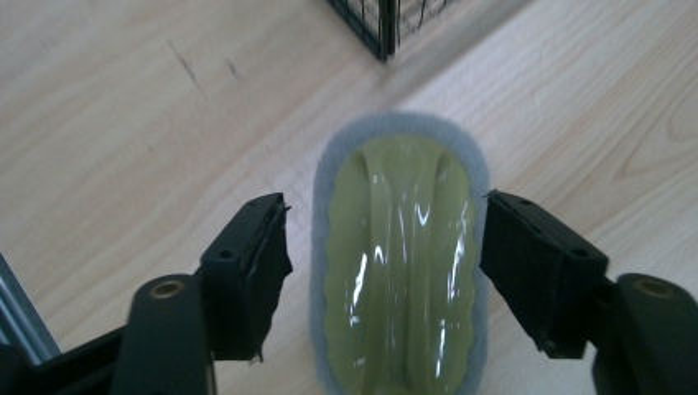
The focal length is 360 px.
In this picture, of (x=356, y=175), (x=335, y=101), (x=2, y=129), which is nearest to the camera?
(x=356, y=175)

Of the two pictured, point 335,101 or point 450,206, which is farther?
point 335,101

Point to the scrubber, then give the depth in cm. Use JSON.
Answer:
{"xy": [400, 247], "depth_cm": 15.9}

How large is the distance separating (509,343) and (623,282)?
0.117m

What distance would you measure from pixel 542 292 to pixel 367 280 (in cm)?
9.3

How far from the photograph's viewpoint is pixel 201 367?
51 mm

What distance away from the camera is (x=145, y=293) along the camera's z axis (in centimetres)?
6.6

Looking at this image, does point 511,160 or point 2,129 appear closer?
point 511,160

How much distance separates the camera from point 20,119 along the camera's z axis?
216mm

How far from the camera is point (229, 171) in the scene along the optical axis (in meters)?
0.196

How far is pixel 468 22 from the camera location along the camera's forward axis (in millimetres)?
189

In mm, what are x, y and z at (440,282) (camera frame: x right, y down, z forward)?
(41, 38, 161)

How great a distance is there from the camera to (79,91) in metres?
0.213

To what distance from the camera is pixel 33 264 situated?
0.671 feet

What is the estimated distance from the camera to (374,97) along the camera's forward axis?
190mm

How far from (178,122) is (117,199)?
0.184 feet

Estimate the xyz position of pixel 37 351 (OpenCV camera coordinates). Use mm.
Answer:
(-173, 85, 197)

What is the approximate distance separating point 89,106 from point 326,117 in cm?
14.4
